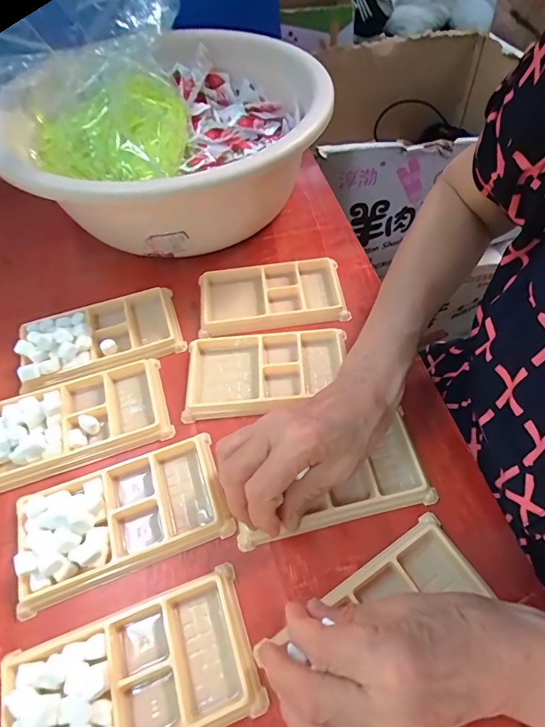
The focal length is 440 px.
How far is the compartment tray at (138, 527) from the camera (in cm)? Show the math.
Opposite edges: (13, 564), (221, 490)
True size ~ 15.0 cm
Size in pixels = sqrt((221 - 13)**2 + (564 - 490)**2) = 221 px
Distance from the camera = focal length * true size / size in pixels = 440 * 15.0 / 221 = 29.9 cm
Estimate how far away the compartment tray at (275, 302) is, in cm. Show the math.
Opposite edges: (200, 306), (341, 288)
True size ~ 13.6 cm
Size in pixels = sqrt((341 - 200)**2 + (306 - 288)**2) = 142 px
Distance from the camera = focal length * true size / size in pixels = 440 * 13.6 / 142 = 42.1 cm
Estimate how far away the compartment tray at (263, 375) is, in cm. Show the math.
Opposite edges: (187, 380), (339, 367)
True size ~ 13.0 cm
Size in pixels = sqrt((339 - 187)**2 + (380 - 367)**2) = 153 px
Distance from the camera = focal length * true size / size in pixels = 440 * 13.0 / 153 = 37.4 cm
